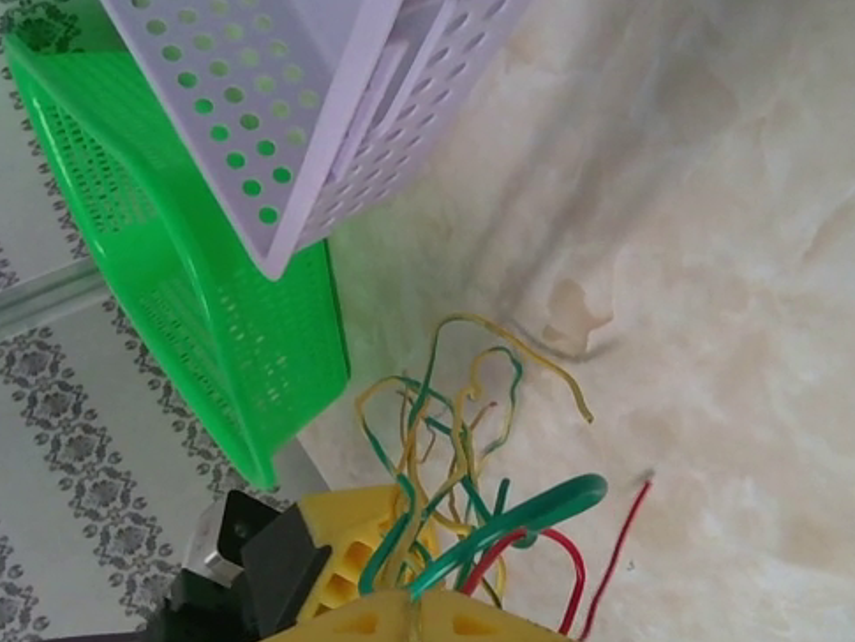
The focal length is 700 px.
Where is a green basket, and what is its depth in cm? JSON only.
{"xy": [247, 346], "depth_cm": 40.6}
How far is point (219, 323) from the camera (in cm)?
37.7
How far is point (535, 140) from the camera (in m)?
0.248
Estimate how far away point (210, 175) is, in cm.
30.4
